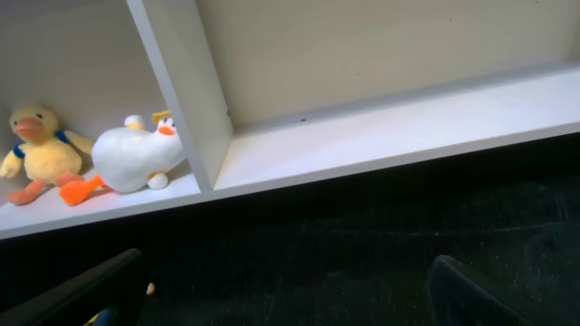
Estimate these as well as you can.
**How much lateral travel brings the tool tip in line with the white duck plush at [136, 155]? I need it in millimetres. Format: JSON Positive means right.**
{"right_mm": -176}

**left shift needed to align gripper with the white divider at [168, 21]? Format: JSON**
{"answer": true}

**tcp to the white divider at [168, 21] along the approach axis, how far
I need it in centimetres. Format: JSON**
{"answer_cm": 24.5}

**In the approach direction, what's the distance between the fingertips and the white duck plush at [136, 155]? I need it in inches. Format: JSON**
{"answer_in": 8.8}

